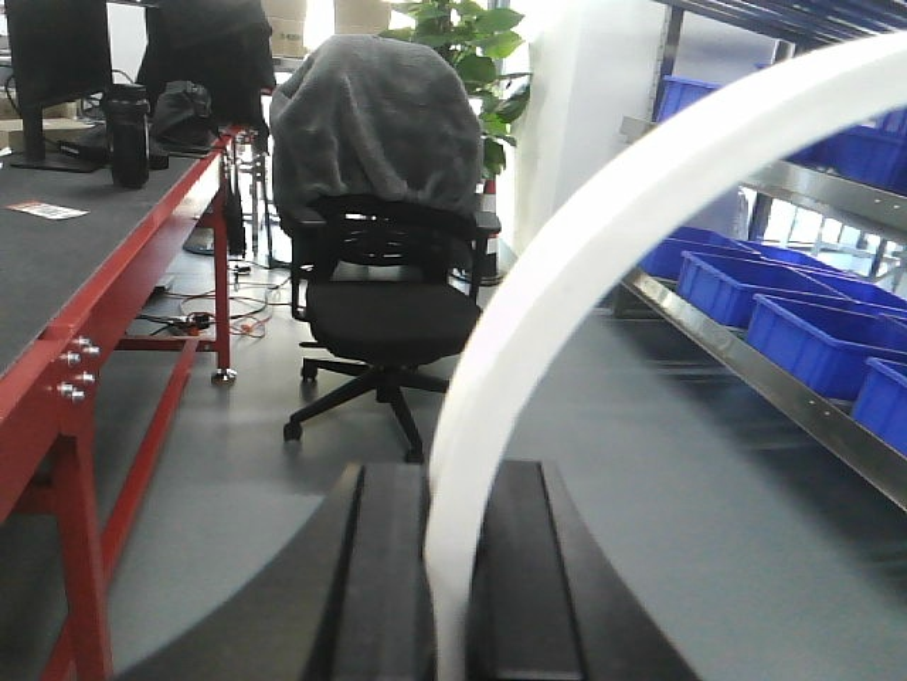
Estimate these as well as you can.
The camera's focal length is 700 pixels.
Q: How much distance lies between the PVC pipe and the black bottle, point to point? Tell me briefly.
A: Going straight from the PVC pipe to the black bottle covers 156.9 cm.
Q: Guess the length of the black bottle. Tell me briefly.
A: The object referred to as the black bottle is roughly 20.9 cm long.
